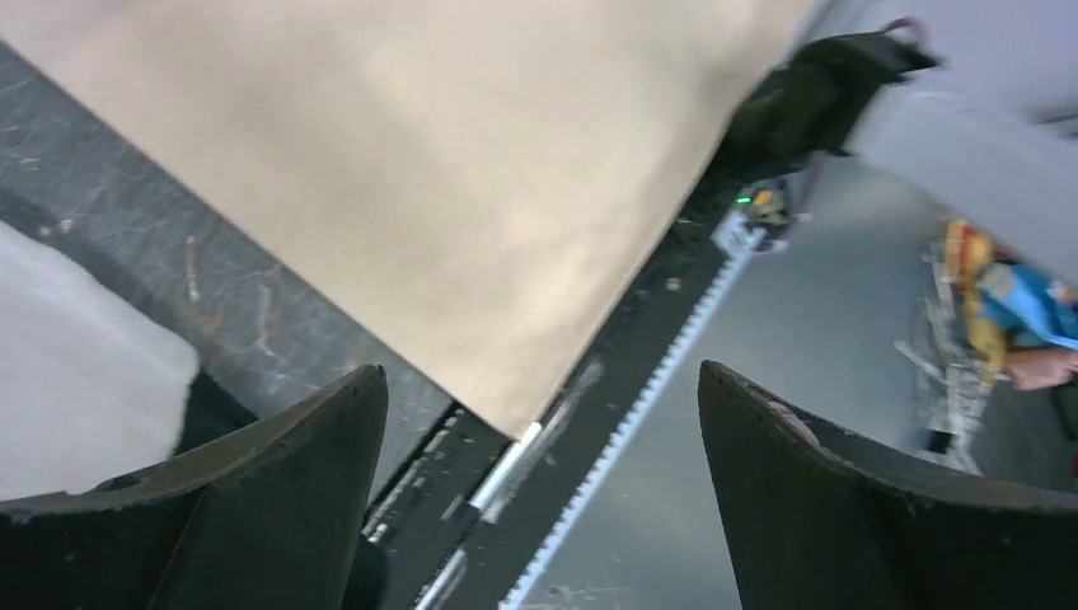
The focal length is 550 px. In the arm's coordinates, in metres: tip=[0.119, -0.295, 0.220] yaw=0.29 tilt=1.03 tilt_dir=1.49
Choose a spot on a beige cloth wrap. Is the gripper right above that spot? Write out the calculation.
Beige cloth wrap: pixel (445, 191)
Going straight down, the gripper lands at: (369, 352)
Gap right in the picture ~ 0.045 m
Gap up in the picture ~ 0.100 m
Picture right, in the arm's axes = (cos(yaw), sin(yaw)) = (cos(0.29), sin(0.29)) = (0.958, 0.286)
Picture up, in the arm's axes = (-sin(yaw), cos(yaw)) = (-0.286, 0.958)
Move = gap right * picture right + gap up * picture up = 0.045 * (0.958, 0.286) + 0.100 * (-0.286, 0.958) = (0.015, 0.109) m
Goal = tip + move = (0.119, -0.295) + (0.015, 0.109) = (0.134, -0.186) m
Length of the move = sqrt(0.015**2 + 0.109**2) = 0.110 m
Lined up (within 0.02 m)? 0.110 >= 0.02, so no
